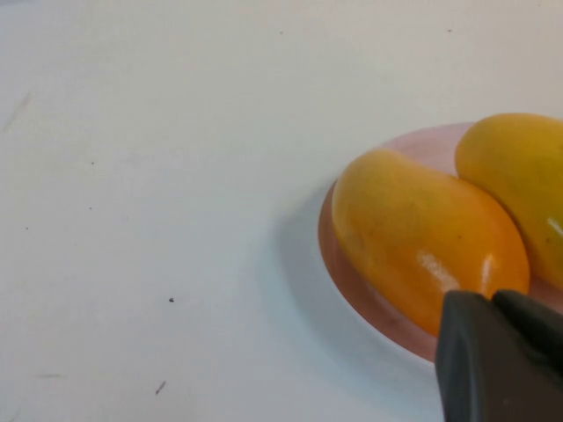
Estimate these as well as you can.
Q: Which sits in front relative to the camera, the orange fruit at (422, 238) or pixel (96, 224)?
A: orange fruit at (422, 238)
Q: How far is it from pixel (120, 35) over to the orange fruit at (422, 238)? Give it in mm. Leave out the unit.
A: 454
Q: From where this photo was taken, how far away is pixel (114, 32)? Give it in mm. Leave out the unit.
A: 568
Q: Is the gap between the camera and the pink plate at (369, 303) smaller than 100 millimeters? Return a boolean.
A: False
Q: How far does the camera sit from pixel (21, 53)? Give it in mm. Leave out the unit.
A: 559
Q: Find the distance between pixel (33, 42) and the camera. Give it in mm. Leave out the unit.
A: 577
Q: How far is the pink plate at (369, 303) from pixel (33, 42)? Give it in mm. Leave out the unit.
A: 502
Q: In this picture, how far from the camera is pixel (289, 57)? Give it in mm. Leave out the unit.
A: 475
